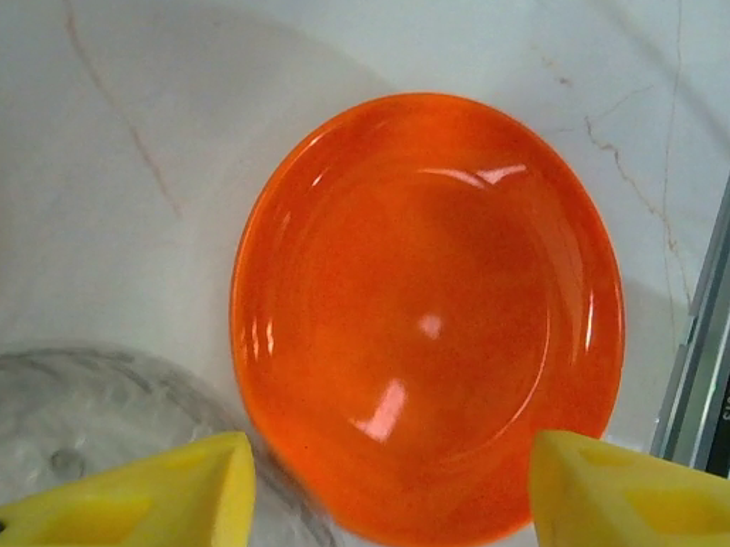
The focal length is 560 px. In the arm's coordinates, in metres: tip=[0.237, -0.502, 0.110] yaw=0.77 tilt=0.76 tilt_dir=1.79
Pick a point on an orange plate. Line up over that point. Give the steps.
Orange plate: at (427, 319)
Spot straight below the gripper: (278, 418)
Error right in the image ≈ 0.056 m
Error up in the image ≈ 0.029 m
Image right, in the arm's axes = (cos(yaw), sin(yaw)) = (cos(0.77), sin(0.77)) = (0.718, 0.696)
Image up, in the arm's axes = (-sin(yaw), cos(yaw)) = (-0.696, 0.718)
Move = error right · image right + error up · image up = 0.056 · (0.718, 0.696) + 0.029 · (-0.696, 0.718) = (0.020, 0.060) m
Goal = tip + move = (0.237, -0.502) + (0.020, 0.060) = (0.257, -0.442) m
Length of the move = √(0.020² + 0.060²) = 0.063 m
Lined up before the move (within 0.02 m)? 0.063 ≥ 0.02, so no
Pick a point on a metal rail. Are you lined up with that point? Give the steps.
Metal rail: at (729, 335)
Spot straight below the gripper: (278, 418)
Error right in the image ≈ 0.228 m
Error up in the image ≈ 0.024 m
Image right, in the arm's axes = (cos(yaw), sin(yaw)) = (cos(0.77), sin(0.77)) = (0.718, 0.696)
Image up, in the arm's axes = (-sin(yaw), cos(yaw)) = (-0.696, 0.718)
Move = error right · image right + error up · image up = 0.228 · (0.718, 0.696) + 0.024 · (-0.696, 0.718) = (0.147, 0.176) m
Goal = tip + move = (0.237, -0.502) + (0.147, 0.176) = (0.384, -0.326) m
Length of the move = √(0.147² + 0.176²) = 0.229 m
Lined up (within 0.02 m)? 0.229 ≥ 0.02, so no
